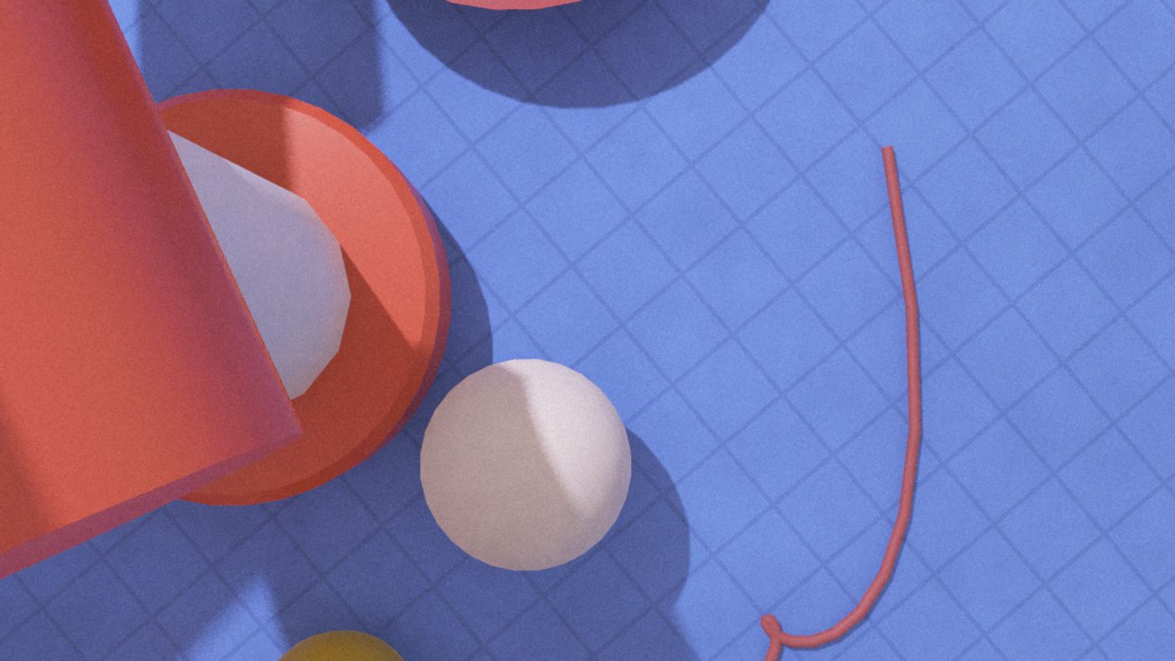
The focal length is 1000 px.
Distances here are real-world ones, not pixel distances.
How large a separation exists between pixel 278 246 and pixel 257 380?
0.11m

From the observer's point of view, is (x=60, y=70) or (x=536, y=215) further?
(x=536, y=215)

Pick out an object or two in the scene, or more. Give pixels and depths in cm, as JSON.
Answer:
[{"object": "ball", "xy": [525, 465], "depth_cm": 28.4}]

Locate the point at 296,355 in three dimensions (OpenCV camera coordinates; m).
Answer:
(-0.080, 0.007, 0.273)

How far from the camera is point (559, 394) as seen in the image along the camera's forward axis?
11.64 inches

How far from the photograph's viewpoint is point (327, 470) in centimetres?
31.6

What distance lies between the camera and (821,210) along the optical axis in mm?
351

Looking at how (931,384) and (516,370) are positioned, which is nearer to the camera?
(516,370)

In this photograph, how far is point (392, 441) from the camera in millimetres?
350

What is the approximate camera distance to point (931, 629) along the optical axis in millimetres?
349

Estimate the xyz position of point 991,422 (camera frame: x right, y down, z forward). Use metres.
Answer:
(0.142, 0.032, 0.350)

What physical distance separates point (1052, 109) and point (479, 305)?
0.21 metres

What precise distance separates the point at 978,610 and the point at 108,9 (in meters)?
0.32

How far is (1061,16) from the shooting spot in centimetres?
35.2

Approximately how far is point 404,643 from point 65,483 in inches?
9.84

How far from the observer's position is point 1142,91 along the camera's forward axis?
0.35 meters

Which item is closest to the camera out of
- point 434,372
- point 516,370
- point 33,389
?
point 33,389

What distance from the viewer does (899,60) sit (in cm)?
35.2
